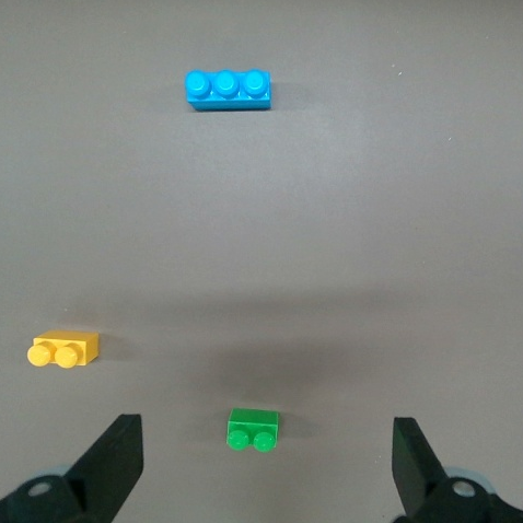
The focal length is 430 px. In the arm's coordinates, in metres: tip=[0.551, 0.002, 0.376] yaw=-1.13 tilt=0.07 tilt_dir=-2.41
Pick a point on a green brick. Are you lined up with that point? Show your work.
Green brick: pixel (252, 428)
Where the gripper would land: (282, 267)
Offset right in the picture ≈ -0.042 m
Offset up in the picture ≈ -0.196 m
Picture right, in the arm's axes = (cos(yaw), sin(yaw)) = (cos(-1.13), sin(-1.13)) = (0.427, -0.904)
Picture up, in the arm's axes = (-sin(yaw), cos(yaw)) = (0.904, 0.427)
Move = offset right × picture right + offset up × picture up = -0.042 × (0.427, -0.904) + (-0.196) × (0.904, 0.427) = (-0.195, -0.046) m
Target = tip + move = (0.551, 0.002) + (-0.195, -0.046) = (0.356, -0.044) m
Length of the move = √((-0.195)² + (-0.046)²) = 0.200 m
Lined up (within 0.02 m)? 0.200 ≥ 0.02, so no
